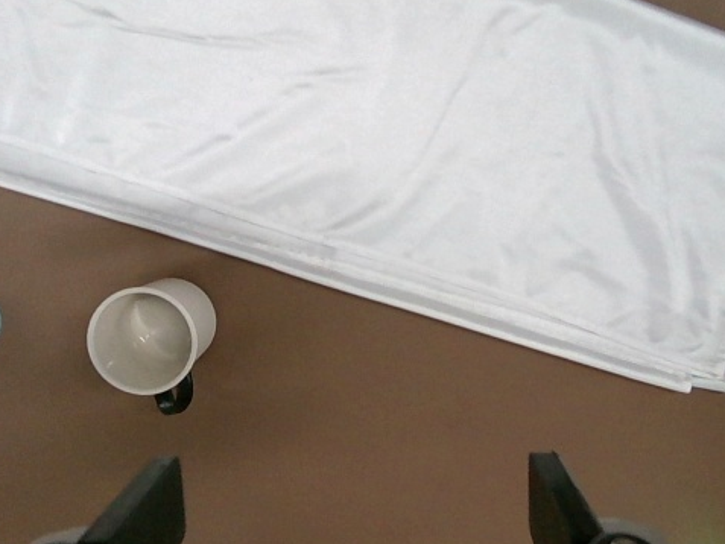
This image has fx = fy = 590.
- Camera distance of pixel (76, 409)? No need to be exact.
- It's 61 cm away.
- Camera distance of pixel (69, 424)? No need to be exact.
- It's 62 cm away.
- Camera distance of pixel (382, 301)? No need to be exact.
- It's 59 cm away.
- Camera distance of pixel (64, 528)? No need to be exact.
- It's 63 cm away.
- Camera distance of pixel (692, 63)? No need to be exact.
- It's 55 cm away.
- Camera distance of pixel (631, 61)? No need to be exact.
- It's 55 cm away.
